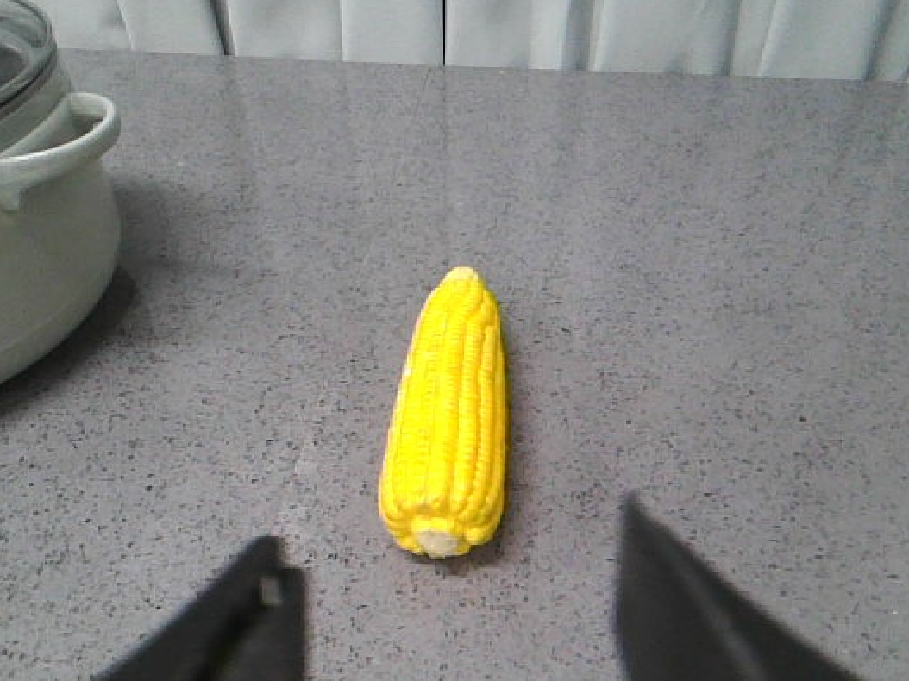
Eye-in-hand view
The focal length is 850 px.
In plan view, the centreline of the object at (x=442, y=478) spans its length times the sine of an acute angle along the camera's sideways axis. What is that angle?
2 deg

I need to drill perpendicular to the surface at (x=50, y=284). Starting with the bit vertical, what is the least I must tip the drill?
90 deg

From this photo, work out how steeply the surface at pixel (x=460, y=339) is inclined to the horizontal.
6 deg

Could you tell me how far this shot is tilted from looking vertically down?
50 deg

